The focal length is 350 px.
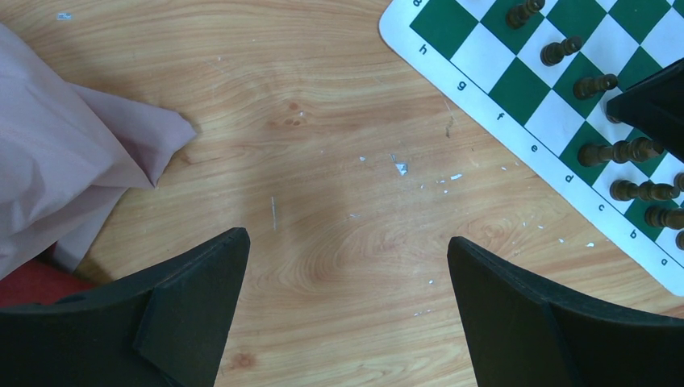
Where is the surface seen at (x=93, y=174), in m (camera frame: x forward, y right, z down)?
(0.146, -0.108, -0.009)

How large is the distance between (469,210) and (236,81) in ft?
0.616

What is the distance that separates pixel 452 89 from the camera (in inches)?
9.84

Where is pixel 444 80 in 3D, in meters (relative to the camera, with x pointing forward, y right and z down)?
(0.249, 0.069, -0.084)

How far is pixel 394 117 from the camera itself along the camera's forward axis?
24.6 cm

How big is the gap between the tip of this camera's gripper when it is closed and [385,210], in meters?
0.104

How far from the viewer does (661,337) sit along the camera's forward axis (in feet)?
0.156

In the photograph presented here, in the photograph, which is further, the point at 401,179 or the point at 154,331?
the point at 401,179

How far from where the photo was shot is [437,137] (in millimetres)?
251

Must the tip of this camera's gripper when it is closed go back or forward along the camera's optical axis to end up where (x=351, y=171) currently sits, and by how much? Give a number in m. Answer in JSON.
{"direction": "forward", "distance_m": 0.094}

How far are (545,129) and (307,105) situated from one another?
18.0 cm

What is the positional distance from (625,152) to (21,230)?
0.332m

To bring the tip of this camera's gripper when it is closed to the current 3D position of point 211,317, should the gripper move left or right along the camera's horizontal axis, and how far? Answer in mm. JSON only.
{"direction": "left", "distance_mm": 44}

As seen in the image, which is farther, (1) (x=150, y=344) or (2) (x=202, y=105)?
(2) (x=202, y=105)

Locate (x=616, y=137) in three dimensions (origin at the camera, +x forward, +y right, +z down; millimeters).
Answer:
(271, 212, -47)

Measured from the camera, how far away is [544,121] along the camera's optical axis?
26.2 cm

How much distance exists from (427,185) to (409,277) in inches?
2.71

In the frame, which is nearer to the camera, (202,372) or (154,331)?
(154,331)

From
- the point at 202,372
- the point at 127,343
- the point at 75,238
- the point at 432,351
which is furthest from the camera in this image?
the point at 432,351

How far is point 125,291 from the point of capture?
7.9cm

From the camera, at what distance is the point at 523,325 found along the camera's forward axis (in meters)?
0.084

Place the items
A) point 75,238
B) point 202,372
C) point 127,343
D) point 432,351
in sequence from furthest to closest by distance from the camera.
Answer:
point 432,351 > point 75,238 > point 202,372 > point 127,343

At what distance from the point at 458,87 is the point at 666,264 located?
230 millimetres

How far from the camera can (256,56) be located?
0.755 ft

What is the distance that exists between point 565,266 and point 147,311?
0.962 feet

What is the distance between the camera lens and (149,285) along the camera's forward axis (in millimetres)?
84

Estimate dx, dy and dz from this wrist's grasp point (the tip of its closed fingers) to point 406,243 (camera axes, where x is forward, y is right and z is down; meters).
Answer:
(0.103, 0.043, 0.015)
